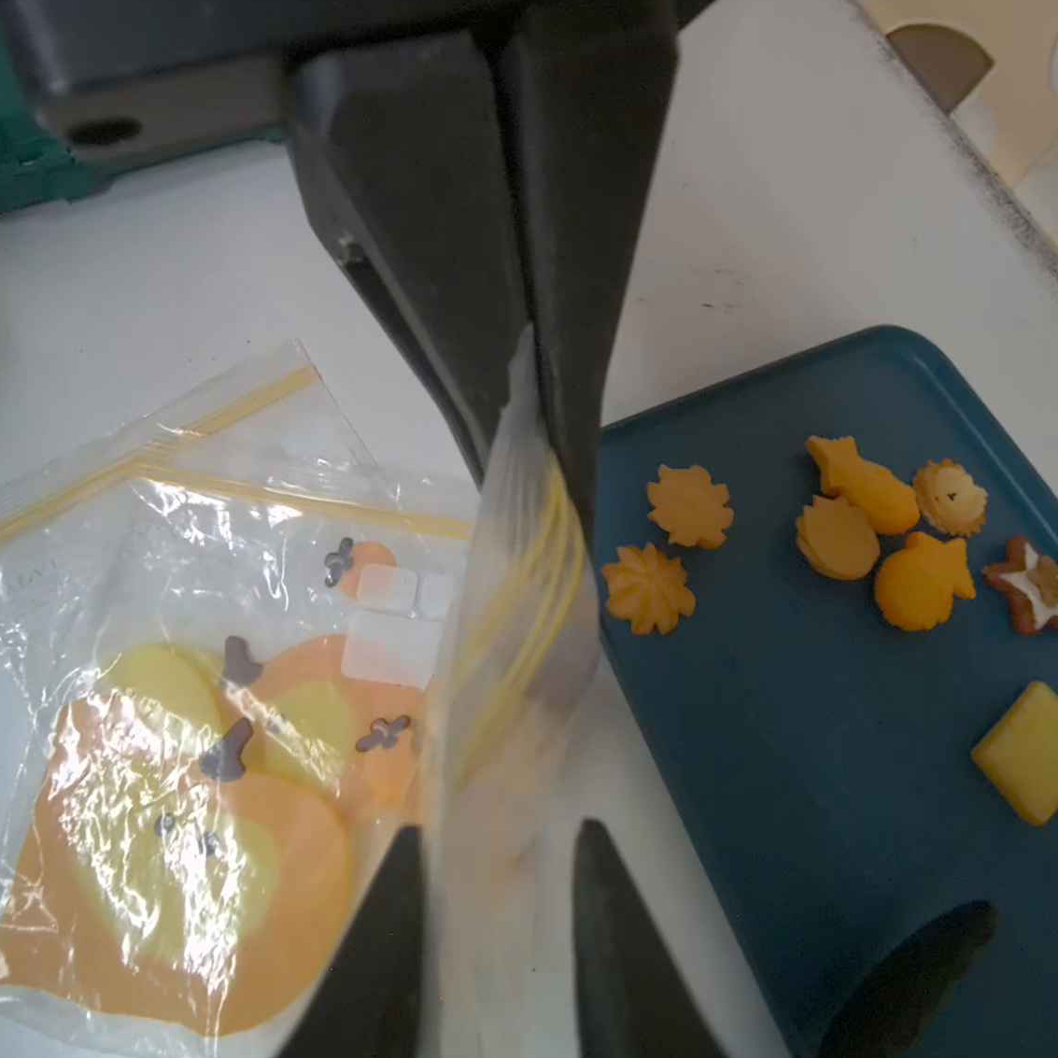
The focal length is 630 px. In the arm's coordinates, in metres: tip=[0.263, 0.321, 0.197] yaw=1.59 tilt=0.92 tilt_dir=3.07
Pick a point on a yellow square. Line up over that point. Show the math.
Yellow square: at (1038, 748)
Spot straight below the gripper: (433, 843)
Error right in the picture ≈ 0.276 m
Error up in the picture ≈ 0.040 m
Picture right, in the arm's axes = (cos(yaw), sin(yaw)) = (cos(1.59), sin(1.59)) = (-0.019, 1.000)
Picture up, in the arm's axes = (-sin(yaw), cos(yaw)) = (-1.000, -0.019)
Move = error right × picture right + error up × picture up = 0.276 × (-0.019, 1.000) + 0.040 × (-1.000, -0.019) = (-0.045, 0.275) m
Target = tip + move = (0.263, 0.321) + (-0.045, 0.275) = (0.218, 0.596) m
Length of the move = √((-0.045)² + 0.275²) = 0.279 m
Lined up to begin with (within 0.02 m)? 0.279 ≥ 0.02, so no
